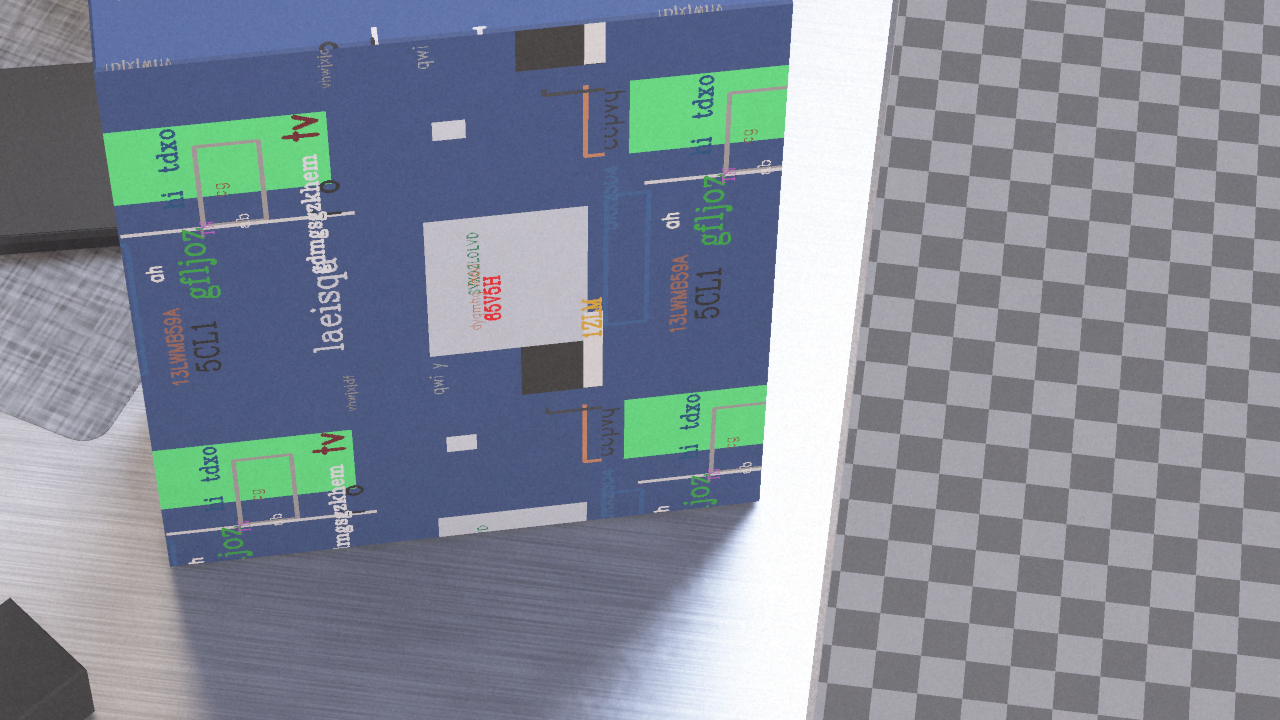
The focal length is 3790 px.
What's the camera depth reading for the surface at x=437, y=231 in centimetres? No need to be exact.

About 96 cm.

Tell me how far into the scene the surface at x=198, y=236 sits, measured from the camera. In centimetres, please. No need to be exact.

About 95 cm.

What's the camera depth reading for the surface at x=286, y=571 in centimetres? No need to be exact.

About 107 cm.

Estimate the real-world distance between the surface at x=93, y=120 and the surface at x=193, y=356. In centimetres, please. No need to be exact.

About 19 cm.

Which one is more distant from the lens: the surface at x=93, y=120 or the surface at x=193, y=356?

The surface at x=93, y=120.

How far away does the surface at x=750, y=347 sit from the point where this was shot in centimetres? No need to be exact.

About 102 cm.

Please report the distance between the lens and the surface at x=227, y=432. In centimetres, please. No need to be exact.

About 102 cm.

